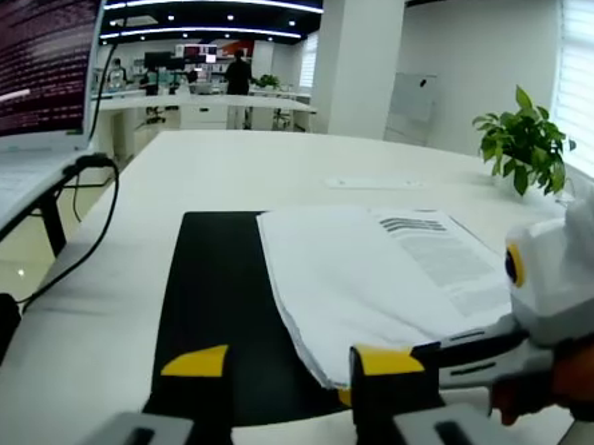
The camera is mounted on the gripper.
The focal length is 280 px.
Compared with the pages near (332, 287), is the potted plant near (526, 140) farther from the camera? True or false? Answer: True.
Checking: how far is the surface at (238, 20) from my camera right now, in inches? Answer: Around 206.2in.
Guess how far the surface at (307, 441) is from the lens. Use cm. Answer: 14.6cm or so.
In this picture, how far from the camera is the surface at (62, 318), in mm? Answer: About 190mm from the camera.
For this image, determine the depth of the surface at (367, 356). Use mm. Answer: Roughly 95mm from the viewpoint.
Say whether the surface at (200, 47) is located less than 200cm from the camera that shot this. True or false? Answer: False.
